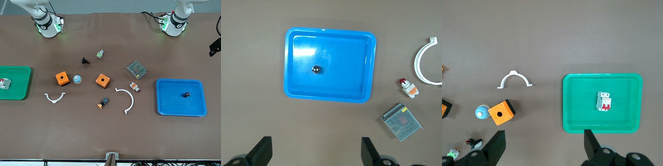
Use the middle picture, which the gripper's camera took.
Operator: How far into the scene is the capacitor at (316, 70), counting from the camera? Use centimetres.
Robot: 55.0
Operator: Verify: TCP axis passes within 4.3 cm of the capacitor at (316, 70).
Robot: no
